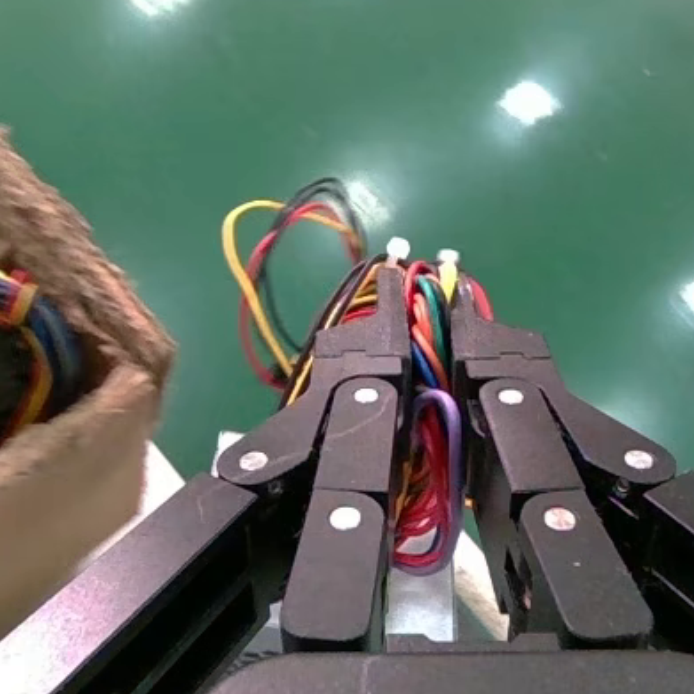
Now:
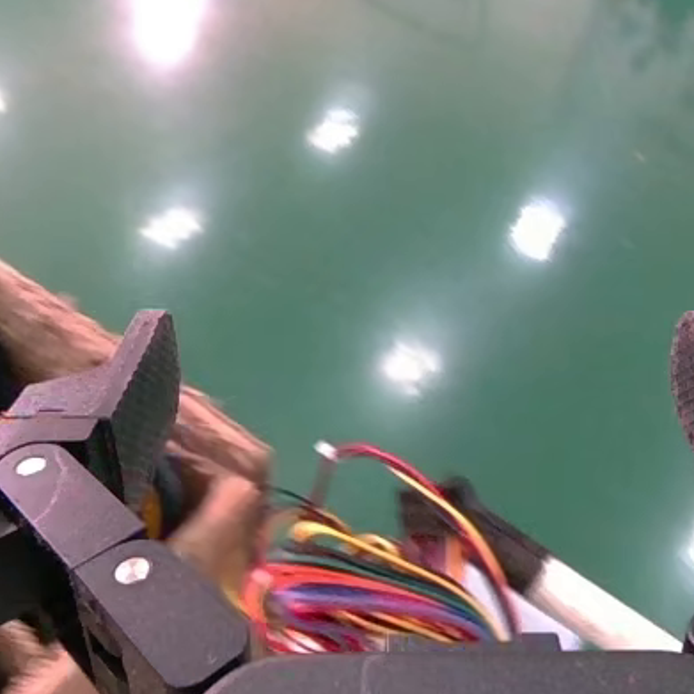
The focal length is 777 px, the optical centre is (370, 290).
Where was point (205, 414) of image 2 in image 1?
[120, 295]
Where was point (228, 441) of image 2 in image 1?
[137, 329]
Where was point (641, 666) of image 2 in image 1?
on the gripper
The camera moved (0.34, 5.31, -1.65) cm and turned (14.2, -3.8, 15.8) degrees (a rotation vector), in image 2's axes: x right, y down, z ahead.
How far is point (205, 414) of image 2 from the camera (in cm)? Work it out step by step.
In image 1: (120, 295)
Lens distortion: small
With the camera's turn undone = (120, 295) rotated by (-14.2, 3.8, -15.8) degrees = (204, 551)
Parallax in y = 551 − 414 = 137 px
Pixels from centre = 551 − 290 = 261 px
Depth = (focal length × move down − pixels from centre × move ahead) / parallax = (777 × 5.31 − 261 × (-1.65)) / 137 = (4125.87 − (-430.65)) / 137 = 4556.52 / 137 = 33.3 cm
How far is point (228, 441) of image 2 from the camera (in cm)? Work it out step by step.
In image 1: (137, 329)
Lens distortion: small
With the camera's turn undone = (137, 329) rotated by (-14.2, 3.8, -15.8) degrees = (228, 582)
Parallax in y = 582 − 441 = 141 px
Pixels from centre = 582 − 290 = 292 px
Depth = (focal length × move down − pixels from centre × move ahead) / parallax = (777 × 5.31 − 292 × (-1.65)) / 141 = (4125.87 − (-481.8)) / 141 = 4607.67 / 141 = 32.7 cm
